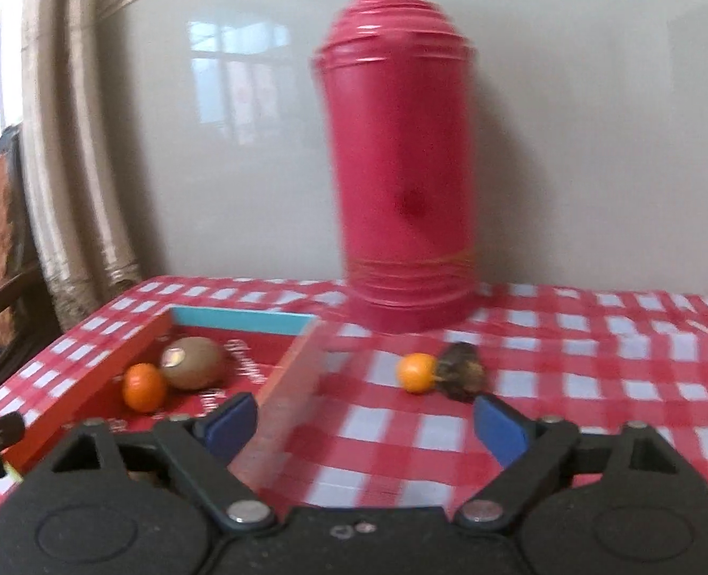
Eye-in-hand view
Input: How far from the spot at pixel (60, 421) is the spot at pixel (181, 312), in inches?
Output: 7 inches.
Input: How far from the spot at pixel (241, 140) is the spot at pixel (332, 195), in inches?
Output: 7 inches.
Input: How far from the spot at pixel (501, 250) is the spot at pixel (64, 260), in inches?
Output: 28 inches.
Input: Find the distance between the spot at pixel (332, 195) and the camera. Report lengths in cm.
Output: 53 centimeters.
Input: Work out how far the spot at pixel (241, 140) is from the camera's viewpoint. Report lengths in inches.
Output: 21 inches.
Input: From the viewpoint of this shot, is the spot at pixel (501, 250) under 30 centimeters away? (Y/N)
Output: N.
